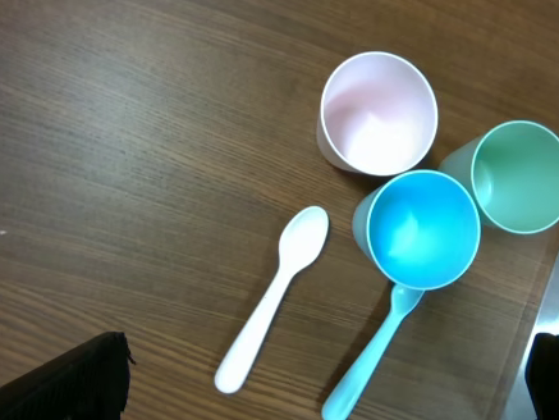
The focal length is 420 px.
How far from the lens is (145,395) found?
1.075ft

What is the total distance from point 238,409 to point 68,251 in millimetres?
175

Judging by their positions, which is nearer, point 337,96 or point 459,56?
point 337,96

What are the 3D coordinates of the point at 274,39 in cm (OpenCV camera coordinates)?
(-0.3, -13.7, 33.5)

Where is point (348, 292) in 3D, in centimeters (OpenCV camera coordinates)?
(5.7, 6.7, 33.6)

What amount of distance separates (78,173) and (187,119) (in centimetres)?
8.9

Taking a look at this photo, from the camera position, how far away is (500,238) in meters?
0.342

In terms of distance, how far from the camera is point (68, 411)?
8.0 centimetres

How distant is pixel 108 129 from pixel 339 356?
0.826ft

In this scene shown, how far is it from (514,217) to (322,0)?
0.762ft

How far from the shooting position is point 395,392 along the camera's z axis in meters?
0.337

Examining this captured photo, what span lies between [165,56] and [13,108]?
4.50 inches

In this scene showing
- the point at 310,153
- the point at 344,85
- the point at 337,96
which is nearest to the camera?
the point at 344,85

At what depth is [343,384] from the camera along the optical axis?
1.086 feet

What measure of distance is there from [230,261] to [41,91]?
18.7 cm

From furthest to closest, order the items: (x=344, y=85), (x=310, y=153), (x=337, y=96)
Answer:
(x=310, y=153)
(x=337, y=96)
(x=344, y=85)

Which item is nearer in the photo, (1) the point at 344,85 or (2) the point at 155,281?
(1) the point at 344,85

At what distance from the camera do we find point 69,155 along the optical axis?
12.88 inches

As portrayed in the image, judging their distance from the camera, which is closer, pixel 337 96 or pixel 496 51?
pixel 337 96

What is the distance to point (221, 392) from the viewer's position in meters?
0.331

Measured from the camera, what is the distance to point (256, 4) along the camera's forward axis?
335mm

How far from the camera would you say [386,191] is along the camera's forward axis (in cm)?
29.2

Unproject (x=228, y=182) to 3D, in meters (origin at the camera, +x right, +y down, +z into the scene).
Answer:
(-0.038, -0.022, 0.332)
